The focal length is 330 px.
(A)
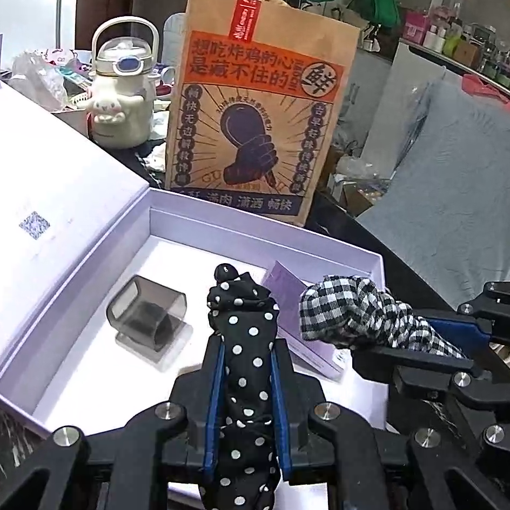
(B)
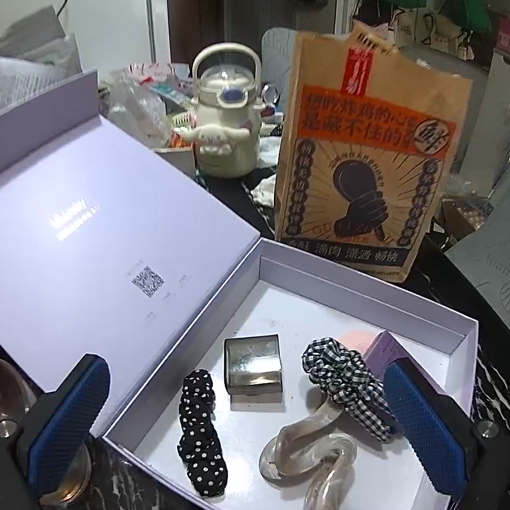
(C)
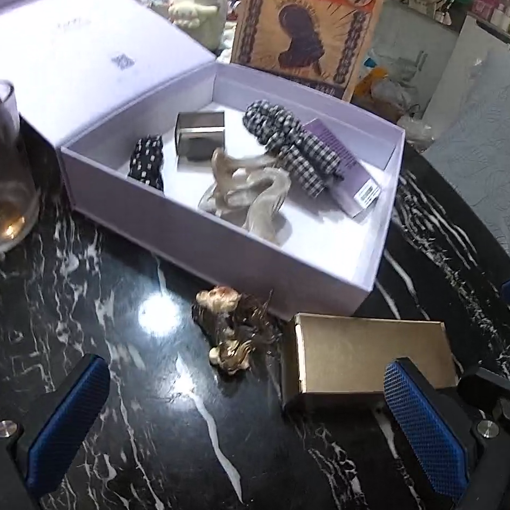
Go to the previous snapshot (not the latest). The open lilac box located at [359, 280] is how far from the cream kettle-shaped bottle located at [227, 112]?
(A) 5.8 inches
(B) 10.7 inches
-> (B) 10.7 inches
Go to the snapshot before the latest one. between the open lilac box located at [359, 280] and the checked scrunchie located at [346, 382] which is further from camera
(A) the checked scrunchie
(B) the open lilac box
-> (B) the open lilac box
